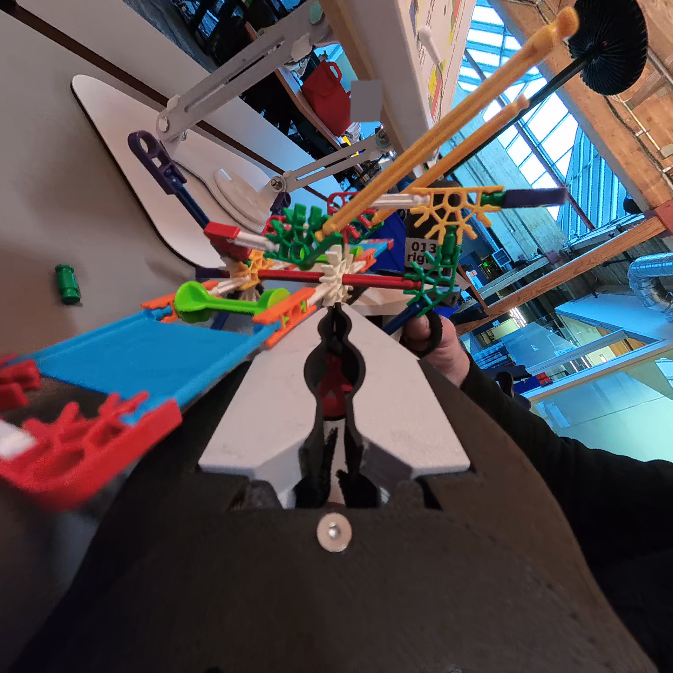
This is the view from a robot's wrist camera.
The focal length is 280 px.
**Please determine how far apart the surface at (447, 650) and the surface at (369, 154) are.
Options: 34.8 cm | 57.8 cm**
34.8 cm

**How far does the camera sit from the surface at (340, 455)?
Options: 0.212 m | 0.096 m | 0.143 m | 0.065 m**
0.212 m

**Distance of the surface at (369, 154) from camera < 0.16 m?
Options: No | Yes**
No

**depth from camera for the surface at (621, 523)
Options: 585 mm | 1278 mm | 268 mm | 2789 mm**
268 mm

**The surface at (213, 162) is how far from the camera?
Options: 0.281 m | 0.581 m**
0.281 m

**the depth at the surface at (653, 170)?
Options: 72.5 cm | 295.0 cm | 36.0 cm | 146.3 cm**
295.0 cm

